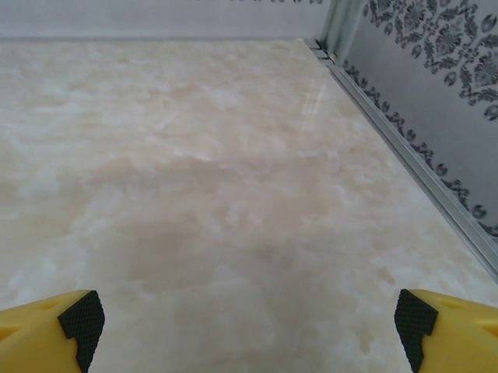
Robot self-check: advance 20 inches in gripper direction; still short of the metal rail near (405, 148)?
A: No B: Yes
A

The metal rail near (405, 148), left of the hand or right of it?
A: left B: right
B

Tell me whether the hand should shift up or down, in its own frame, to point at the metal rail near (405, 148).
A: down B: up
A

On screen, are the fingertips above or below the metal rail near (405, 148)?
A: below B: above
A

